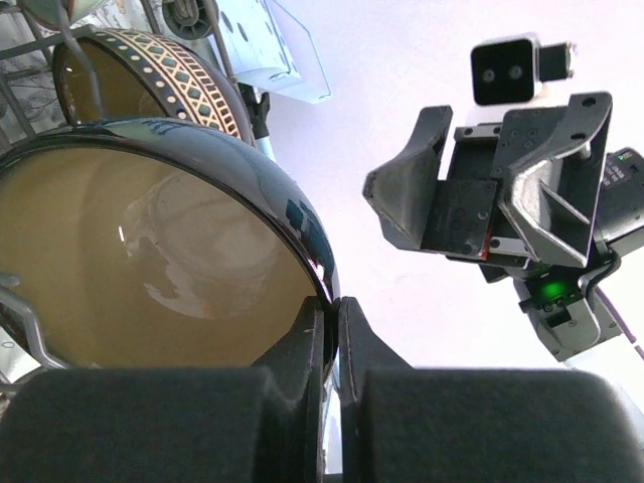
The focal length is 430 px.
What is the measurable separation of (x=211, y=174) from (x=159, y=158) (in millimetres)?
14

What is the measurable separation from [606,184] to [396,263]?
52.4 centimetres

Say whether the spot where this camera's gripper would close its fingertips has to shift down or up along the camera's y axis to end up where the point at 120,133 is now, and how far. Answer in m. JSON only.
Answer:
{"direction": "up", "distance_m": 0.049}

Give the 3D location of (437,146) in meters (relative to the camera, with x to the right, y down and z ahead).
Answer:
(0.074, -0.061, 0.274)

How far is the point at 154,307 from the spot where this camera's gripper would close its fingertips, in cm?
7.8

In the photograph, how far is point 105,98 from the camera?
0.19 m

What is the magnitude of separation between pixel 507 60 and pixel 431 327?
634 millimetres

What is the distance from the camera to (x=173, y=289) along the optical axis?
177 mm

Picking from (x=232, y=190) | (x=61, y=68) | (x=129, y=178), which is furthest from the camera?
(x=61, y=68)

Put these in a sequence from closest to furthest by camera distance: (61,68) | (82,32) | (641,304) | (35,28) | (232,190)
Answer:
(232,190)
(82,32)
(61,68)
(35,28)
(641,304)

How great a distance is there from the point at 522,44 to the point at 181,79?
219 millimetres

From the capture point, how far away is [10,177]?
0.13 meters

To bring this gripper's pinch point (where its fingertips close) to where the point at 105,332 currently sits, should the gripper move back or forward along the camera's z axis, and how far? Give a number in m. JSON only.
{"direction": "forward", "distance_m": 0.024}

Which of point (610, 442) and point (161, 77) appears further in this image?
point (161, 77)

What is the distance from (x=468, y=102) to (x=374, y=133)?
6.37 inches

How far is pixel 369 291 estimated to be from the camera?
2.719 feet

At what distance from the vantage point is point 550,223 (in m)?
0.21

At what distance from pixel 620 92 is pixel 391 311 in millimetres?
536

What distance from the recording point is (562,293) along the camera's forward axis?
1.074ft

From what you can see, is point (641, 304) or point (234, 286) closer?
point (234, 286)

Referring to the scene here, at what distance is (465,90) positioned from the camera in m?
0.70

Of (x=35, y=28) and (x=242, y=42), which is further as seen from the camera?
(x=242, y=42)

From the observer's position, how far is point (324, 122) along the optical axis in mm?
736

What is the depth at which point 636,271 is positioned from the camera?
0.75 metres

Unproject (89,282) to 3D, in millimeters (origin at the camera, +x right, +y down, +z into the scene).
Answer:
(-88, 16, 167)

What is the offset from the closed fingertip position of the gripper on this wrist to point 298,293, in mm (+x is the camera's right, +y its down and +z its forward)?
(-13, -2, 3)

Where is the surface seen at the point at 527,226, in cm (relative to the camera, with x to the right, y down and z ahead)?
(9.1, -0.6, 18.7)
